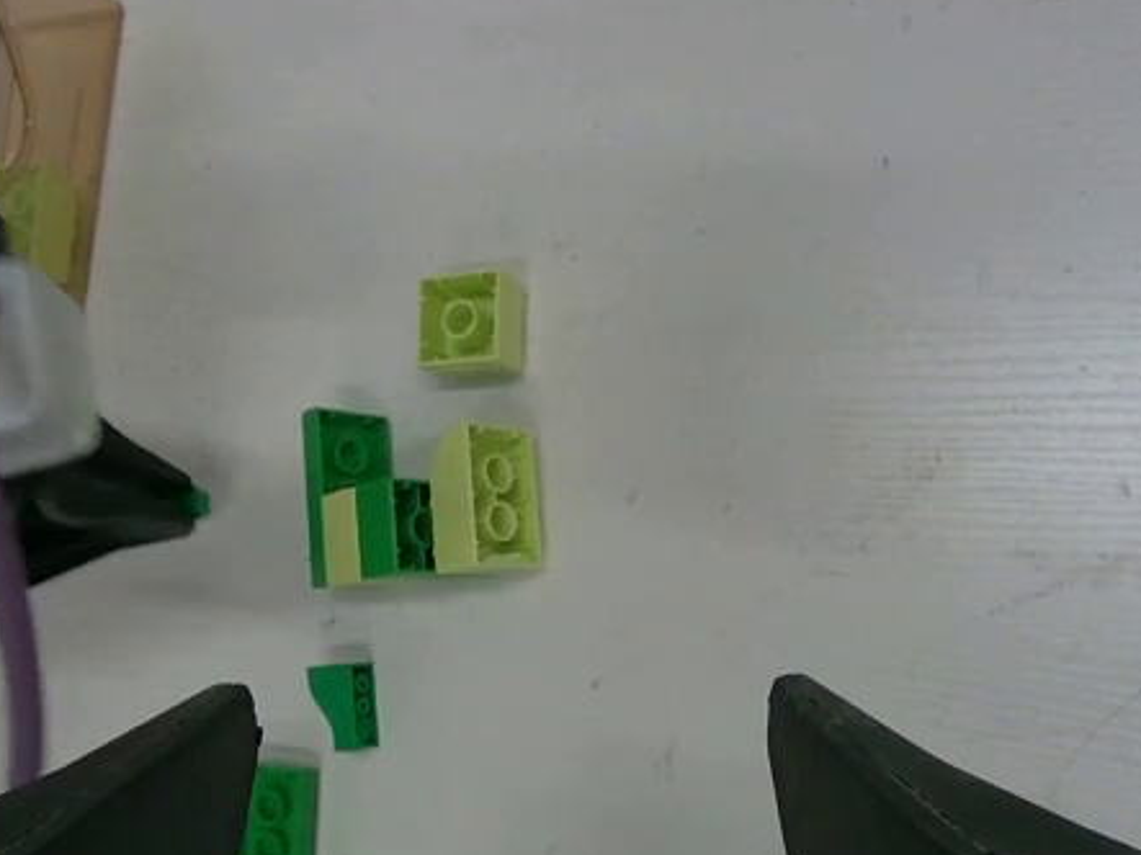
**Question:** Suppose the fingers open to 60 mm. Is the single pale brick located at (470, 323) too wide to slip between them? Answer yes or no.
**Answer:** No

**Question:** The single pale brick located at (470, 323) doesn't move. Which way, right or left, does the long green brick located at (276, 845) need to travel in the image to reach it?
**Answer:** Right

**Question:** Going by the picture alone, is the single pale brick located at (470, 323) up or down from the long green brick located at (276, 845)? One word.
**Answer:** Up

